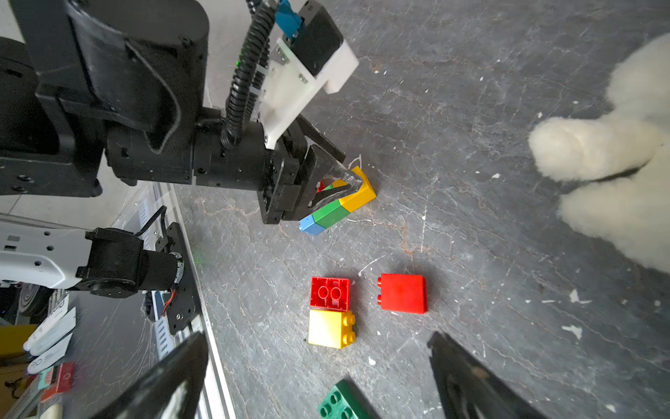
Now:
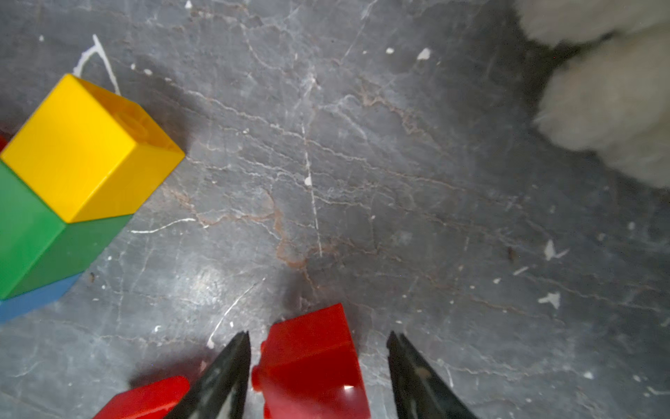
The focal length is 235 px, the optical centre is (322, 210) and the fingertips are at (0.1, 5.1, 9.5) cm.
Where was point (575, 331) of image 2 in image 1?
[597, 364]
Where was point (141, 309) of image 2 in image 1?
[339, 249]
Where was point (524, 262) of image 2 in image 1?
[551, 297]
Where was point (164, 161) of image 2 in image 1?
[370, 196]
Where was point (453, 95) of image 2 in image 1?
[511, 196]
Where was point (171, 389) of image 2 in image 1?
[337, 284]
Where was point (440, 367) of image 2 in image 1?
[477, 339]
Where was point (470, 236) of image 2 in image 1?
[511, 268]
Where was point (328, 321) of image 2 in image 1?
[415, 283]
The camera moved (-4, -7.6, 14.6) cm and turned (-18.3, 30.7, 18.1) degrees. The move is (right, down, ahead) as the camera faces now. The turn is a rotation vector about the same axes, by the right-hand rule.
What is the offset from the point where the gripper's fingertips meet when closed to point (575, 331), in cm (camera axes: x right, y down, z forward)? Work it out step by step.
Match in image 1: (597, 364)
Lens distortion: small
Corrected for the turn = (597, 364) rotated by (18.3, -30.7, -18.1) degrees = (404, 201)
Parallax in x = 404 - 575 = -171 px
Pixels from centre = 404 - 322 = 82 px
Depth = (focal length * move right - pixels from centre * move ahead) / parallax = (235 * (-4) - 82 * 14.6) / (-171) = (-940 - 1197.2) / (-171) = -2137.2 / (-171) = 12.5 cm
Right of the camera: about 13.5 cm
Down from the camera: about 6.0 cm
From the fingertips = (right, down, depth) - fingertips = (13.5, 6.0, 12.5) - (0.1, 5.1, 9.5) = (13.4, 0.9, 3.0) cm
Between the fingers? no
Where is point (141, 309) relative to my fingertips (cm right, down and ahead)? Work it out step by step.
Match in image 1: (339, 249)
Lens distortion: small
Corrected for the turn = (339, 249) rotated by (18.3, -30.7, -18.1) degrees = (206, 187)
Parallax in y = 187 - 309 = -122 px
Pixels from centre = 187 - 210 = -23 px
Depth = (focal length * move down - pixels from centre * move ahead) / parallax = (235 * (-7.6) - (-23) * 14.6) / (-122) = (-1786 - (-335.8)) / (-122) = -1450.2 / (-122) = 11.9 cm
Right of the camera: about -9.2 cm
Down from the camera: about 4.7 cm
From the fingertips = (right, down, depth) - fingertips = (-9.2, 4.7, 11.9) - (0.1, 5.1, 9.5) = (-9.3, -0.4, 2.4) cm
Between the fingers? no
